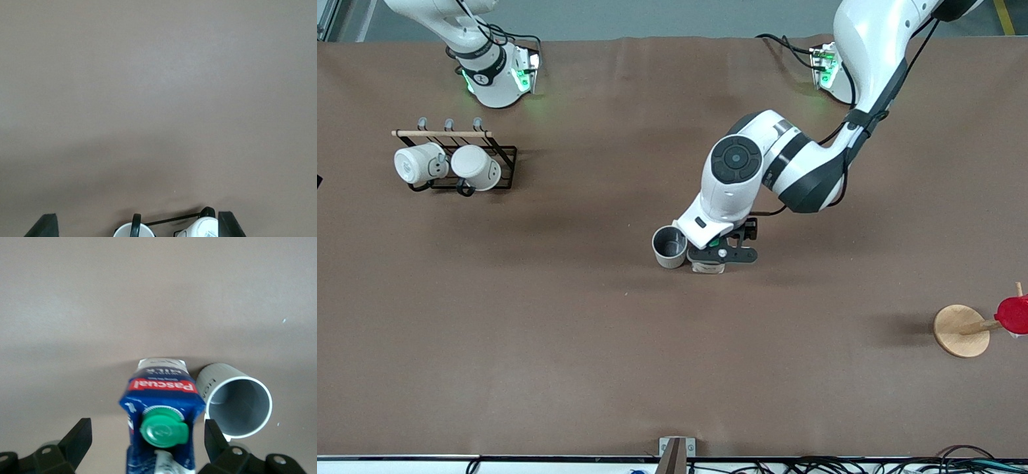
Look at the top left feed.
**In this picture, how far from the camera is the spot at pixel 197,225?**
52.7 cm

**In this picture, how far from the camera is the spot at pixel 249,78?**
62.3 cm

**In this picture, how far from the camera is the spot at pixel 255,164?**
64.3 cm

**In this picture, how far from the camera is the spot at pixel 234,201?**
64.9 cm

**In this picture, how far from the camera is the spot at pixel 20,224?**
63.3 cm

